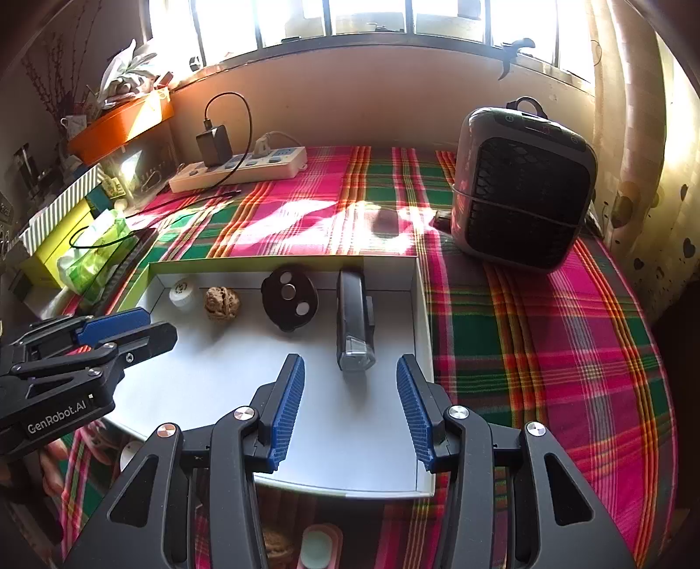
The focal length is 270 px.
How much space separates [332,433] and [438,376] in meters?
0.074

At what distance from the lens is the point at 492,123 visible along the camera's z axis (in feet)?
0.452

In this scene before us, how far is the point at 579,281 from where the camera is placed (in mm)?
199

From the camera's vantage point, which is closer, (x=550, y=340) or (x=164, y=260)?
(x=550, y=340)

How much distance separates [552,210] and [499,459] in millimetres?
179

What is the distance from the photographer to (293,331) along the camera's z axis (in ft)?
0.612

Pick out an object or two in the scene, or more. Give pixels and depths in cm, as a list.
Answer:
- walnut (222, 302): 17.9 cm
- white screw cap (183, 292): 19.6 cm
- grey desk fan (520, 192): 15.7 cm

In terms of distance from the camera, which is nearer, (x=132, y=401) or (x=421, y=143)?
(x=132, y=401)

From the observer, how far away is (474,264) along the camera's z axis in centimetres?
22.0

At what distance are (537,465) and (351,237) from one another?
233mm

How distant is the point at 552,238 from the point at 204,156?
488mm

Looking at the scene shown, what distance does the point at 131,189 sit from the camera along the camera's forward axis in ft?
1.283

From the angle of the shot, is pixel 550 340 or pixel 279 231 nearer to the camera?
pixel 550 340

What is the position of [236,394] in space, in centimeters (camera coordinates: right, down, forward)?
(-7.4, 6.6, 15.8)

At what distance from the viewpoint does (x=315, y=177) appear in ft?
1.167

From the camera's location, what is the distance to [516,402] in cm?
13.9

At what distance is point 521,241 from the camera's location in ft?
0.596

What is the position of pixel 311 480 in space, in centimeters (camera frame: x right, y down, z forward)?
(-2.0, 10.3, 12.1)
